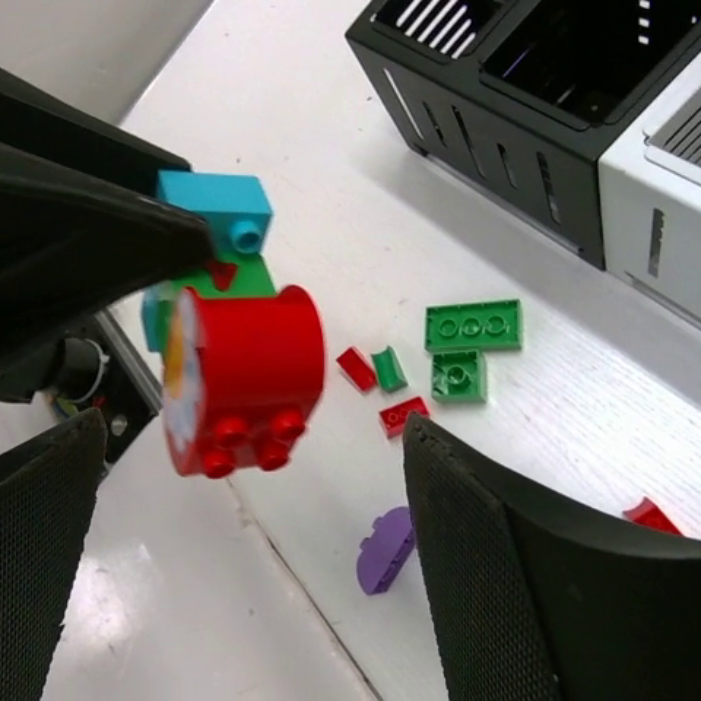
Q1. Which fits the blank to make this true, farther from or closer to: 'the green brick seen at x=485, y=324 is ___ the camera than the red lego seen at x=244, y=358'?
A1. Farther from.

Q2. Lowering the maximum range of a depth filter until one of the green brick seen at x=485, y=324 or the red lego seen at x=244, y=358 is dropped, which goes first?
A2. The green brick.

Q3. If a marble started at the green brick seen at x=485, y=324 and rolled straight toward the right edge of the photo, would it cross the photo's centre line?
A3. No.

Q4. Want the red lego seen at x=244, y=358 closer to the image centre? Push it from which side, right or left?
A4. Left.

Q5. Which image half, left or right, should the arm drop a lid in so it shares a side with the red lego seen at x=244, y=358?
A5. Left.

